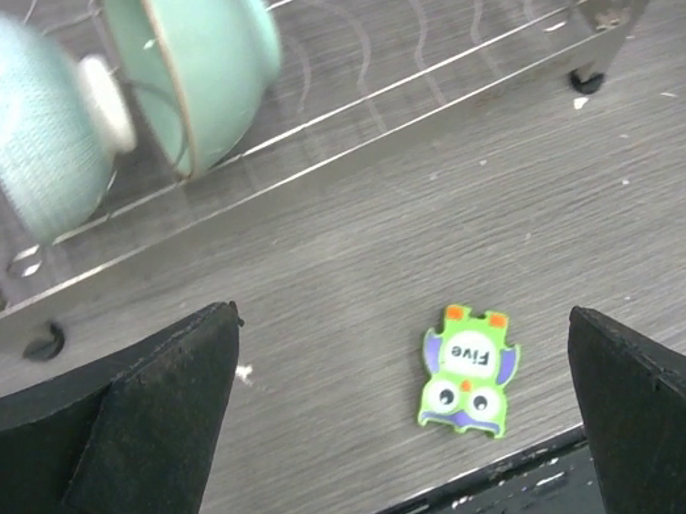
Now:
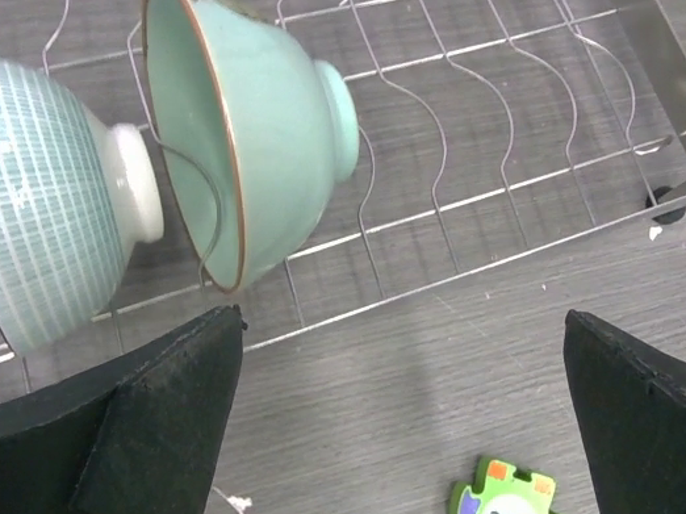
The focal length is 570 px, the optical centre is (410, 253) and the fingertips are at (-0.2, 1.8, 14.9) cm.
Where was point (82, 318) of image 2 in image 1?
[83, 223]
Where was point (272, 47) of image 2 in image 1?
out of view
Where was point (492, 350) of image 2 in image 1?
[442, 221]
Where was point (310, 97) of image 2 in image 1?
[230, 11]
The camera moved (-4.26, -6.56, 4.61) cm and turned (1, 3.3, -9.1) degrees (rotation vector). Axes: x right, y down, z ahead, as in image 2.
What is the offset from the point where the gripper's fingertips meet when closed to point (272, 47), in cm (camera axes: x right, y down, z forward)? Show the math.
In image 1: out of view, so can't triangulate
Depth ≈ 19.5 cm
Right of the camera = (x - centre x) * depth / focal length = (272 - 410) * 19.5 / 570 = -4.7 cm
Down from the camera = (y - centre y) * depth / focal length = (47 - 253) * 19.5 / 570 = -7.0 cm
From the fingertips = (right, down, depth) - fingertips = (-4.7, -7.0, 19.5) - (-0.2, 1.8, 14.9) = (-4.5, -8.8, 4.6) cm
Between the fingers? no
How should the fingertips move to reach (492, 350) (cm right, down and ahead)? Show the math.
In image 1: (442, 221)
Lens distortion: small
Corrected for the turn = (442, 221) rotated by (-1, -3.3, 9.1) degrees = (413, 234)
Shift in y = 234 - 350 = -116 px
Pixels from centre = 234 - 253 = -19 px
Depth = (focal length * move down - pixels from centre * move ahead) / shift = (570 * (-6.56) - (-19) * 4.61) / (-116) = (-3739.2 - (-87.59)) / (-116) = -3651.61 / (-116) = 31.5 cm
Right of the camera = (x - centre x) * depth / focal length = (492 - 410) * 31.5 / 570 = 4.5 cm
Down from the camera = (y - centre y) * depth / focal length = (350 - 253) * 31.5 / 570 = 5.4 cm
From the fingertips = (right, down, depth) - fingertips = (4.5, 5.4, 31.5) - (-0.2, 1.8, 14.9) = (4.7, 3.6, 16.6) cm
Between the fingers? no
